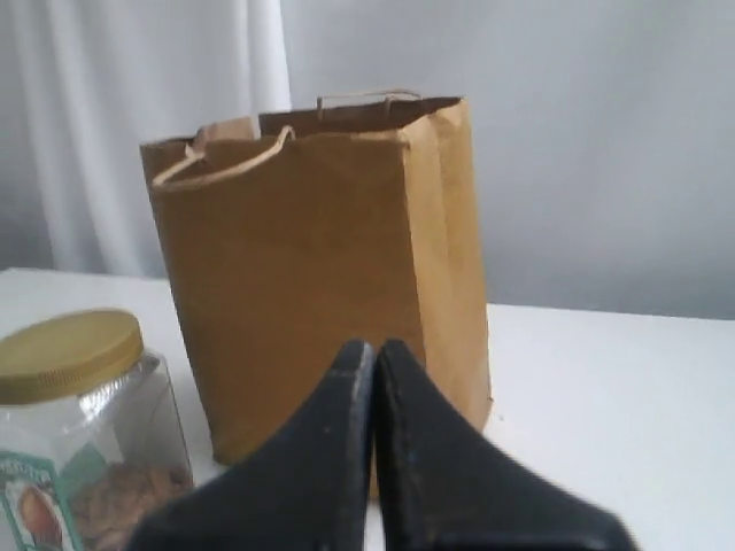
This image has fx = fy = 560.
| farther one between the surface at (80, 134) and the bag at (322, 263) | The surface at (80, 134) |
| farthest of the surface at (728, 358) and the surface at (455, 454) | The surface at (728, 358) |
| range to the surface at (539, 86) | 0.720 metres |
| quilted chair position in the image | Not in the image |
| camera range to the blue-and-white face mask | Not visible |
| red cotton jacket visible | No |
